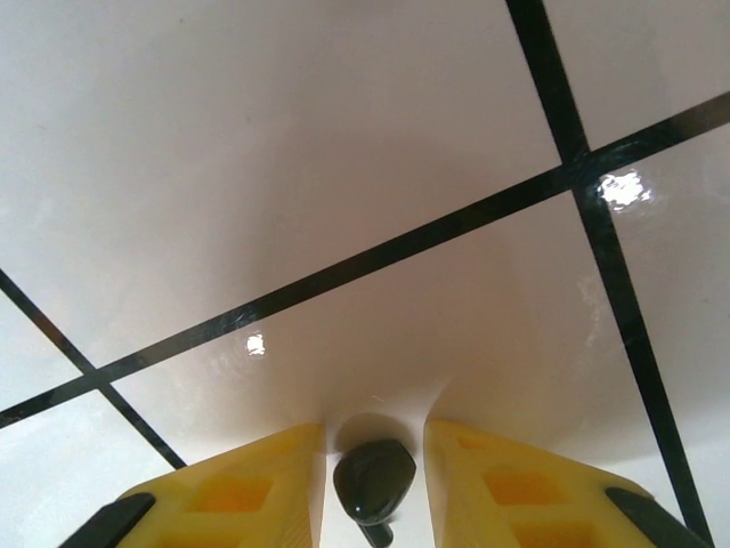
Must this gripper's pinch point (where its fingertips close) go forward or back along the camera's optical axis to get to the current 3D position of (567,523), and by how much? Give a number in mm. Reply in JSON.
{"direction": "back", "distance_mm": 37}

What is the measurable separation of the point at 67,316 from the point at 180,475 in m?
0.042

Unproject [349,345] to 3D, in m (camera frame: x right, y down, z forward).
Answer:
(-0.003, 0.012, 0.082)

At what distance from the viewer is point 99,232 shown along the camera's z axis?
0.077 m

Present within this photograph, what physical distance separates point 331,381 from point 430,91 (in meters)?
0.054

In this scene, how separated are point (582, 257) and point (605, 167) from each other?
14 mm

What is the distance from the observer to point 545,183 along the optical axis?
6.4cm

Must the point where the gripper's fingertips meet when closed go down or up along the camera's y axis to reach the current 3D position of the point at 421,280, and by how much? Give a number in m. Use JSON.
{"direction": "up", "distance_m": 0.034}

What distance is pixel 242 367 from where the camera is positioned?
3.46 inches

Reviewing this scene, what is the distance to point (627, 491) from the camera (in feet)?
0.201

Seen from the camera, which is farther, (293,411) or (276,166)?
(293,411)

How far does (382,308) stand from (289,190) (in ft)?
0.083

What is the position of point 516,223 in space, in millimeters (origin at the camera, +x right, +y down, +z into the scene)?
(23, -8, 67)

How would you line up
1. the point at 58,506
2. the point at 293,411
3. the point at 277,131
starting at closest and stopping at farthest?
the point at 277,131 → the point at 293,411 → the point at 58,506

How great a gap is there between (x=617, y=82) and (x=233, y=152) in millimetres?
53

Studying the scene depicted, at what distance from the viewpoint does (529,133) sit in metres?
0.061

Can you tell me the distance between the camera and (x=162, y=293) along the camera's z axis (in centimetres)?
8.2

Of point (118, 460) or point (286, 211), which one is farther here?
point (118, 460)

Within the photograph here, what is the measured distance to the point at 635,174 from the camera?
0.203ft

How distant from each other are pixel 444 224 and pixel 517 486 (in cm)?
4.2

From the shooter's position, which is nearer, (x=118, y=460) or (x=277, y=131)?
(x=277, y=131)

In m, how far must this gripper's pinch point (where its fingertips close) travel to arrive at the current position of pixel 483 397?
0.025

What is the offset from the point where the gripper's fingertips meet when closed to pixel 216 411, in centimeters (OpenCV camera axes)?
(-3.3, -0.6, 0.2)

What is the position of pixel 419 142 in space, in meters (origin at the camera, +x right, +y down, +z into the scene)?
(0.008, -0.019, 0.064)

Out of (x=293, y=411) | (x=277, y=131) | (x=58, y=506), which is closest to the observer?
(x=277, y=131)

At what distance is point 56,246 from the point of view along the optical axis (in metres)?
0.079

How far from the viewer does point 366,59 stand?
0.195 ft
